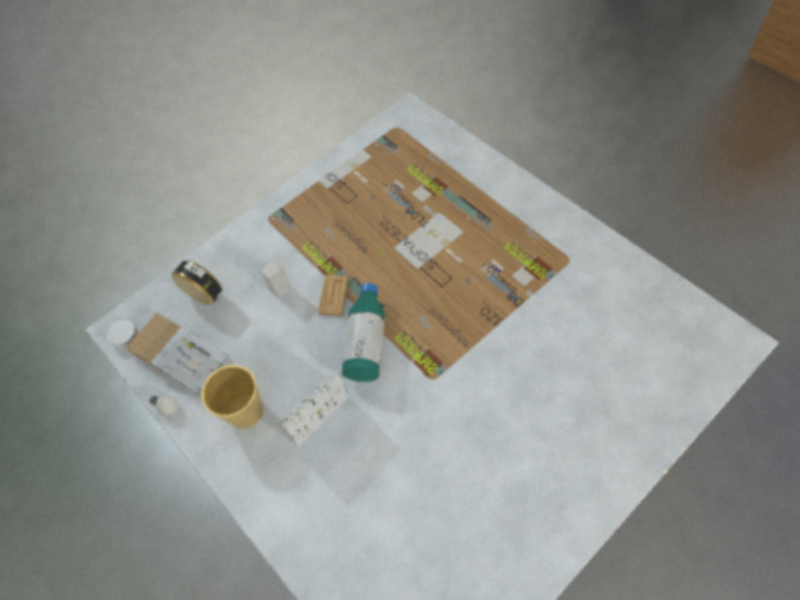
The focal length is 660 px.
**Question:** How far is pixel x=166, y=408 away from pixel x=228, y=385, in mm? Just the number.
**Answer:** 108

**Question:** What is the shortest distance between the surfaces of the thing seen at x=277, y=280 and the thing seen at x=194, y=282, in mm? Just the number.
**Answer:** 73

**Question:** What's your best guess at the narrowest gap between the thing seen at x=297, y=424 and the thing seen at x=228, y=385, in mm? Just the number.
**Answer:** 29

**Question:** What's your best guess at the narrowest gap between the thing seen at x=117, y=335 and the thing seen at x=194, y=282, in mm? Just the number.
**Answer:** 97

